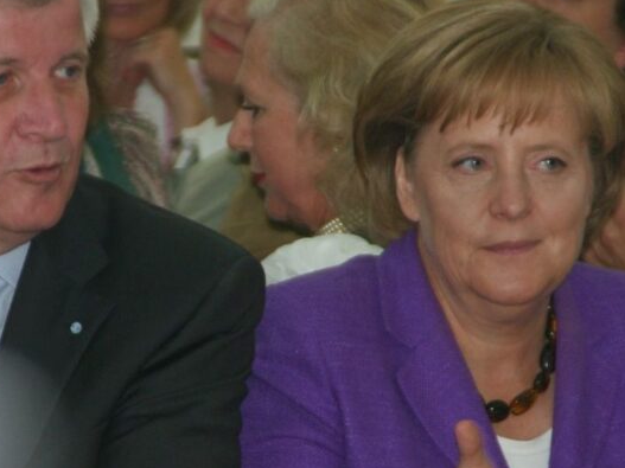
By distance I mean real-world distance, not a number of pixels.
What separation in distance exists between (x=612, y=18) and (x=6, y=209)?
3.02 meters

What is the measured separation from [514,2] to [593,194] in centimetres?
35

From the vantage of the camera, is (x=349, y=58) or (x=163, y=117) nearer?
(x=349, y=58)

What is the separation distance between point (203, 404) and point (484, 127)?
2.08 feet

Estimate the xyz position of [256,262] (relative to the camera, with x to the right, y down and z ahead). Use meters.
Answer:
(-0.09, 0.05, 6.39)

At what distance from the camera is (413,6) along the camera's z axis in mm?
7654

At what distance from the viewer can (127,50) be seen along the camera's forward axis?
10.6 m

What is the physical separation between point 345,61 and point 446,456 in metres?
1.41

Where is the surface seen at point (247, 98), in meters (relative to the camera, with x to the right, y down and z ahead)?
(-0.13, -0.28, 8.02)

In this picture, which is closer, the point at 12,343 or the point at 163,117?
the point at 12,343

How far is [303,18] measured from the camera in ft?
25.2

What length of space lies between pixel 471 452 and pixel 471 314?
0.53 m

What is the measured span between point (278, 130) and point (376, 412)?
1.65m

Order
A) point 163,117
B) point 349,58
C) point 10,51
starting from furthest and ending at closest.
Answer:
1. point 163,117
2. point 349,58
3. point 10,51

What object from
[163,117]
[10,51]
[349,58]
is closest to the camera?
[10,51]

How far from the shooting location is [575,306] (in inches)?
267

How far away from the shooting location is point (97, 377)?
20.1 feet

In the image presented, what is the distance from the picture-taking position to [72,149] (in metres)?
6.12

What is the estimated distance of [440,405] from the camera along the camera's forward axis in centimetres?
634

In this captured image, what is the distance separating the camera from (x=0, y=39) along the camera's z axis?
19.7 feet

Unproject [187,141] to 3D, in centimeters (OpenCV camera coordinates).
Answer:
(-33, -24, 1033)

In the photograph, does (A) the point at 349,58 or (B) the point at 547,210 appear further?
(A) the point at 349,58

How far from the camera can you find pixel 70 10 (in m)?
6.11
